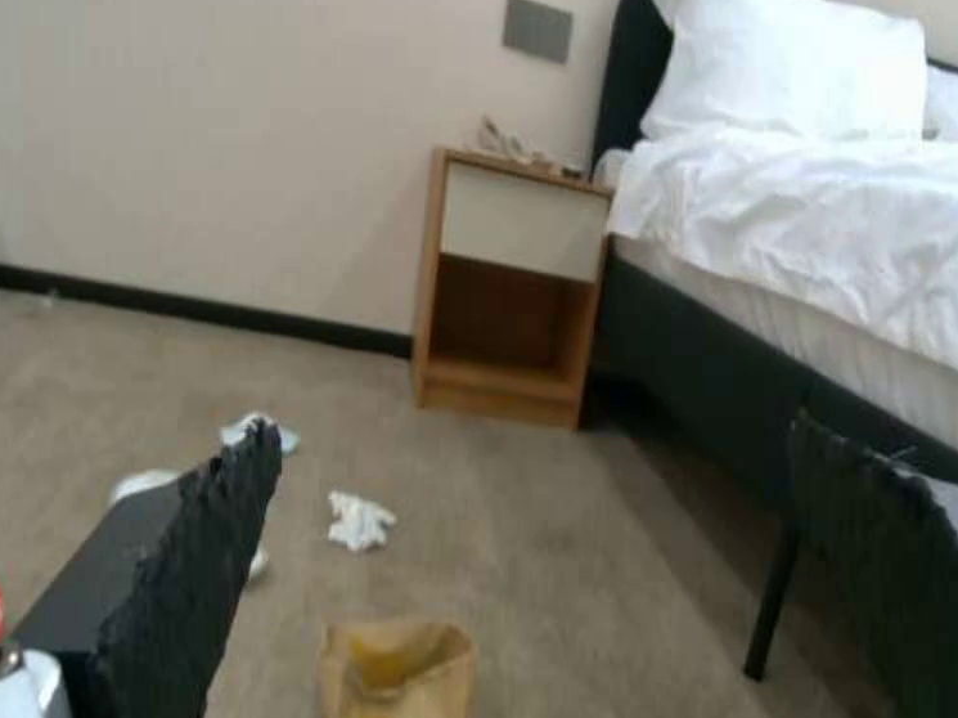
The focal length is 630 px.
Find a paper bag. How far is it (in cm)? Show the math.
Pixel: (397, 691)
Opposite edges: (319, 699), (471, 695)
Apparent span = sqrt((471 - 319)^2 + (699 - 695)^2) = 152 px
True span: about 15.8 cm
Distance from the camera = focal length * true span / apparent span = 630 * 15.8 / 152 = 65.5 cm
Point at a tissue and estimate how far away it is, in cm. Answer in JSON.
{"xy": [361, 517], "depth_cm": 97.9}
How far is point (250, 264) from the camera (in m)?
1.61
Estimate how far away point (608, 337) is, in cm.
147.2
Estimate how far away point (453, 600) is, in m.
0.89
